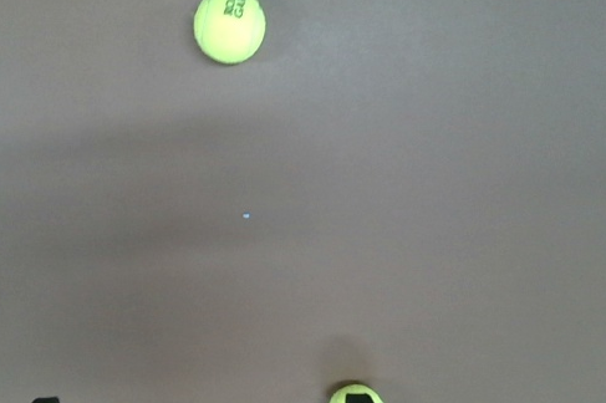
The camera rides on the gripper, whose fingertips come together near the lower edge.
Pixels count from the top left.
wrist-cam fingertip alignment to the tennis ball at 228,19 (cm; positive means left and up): (-1, 21)
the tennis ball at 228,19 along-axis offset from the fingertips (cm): 29
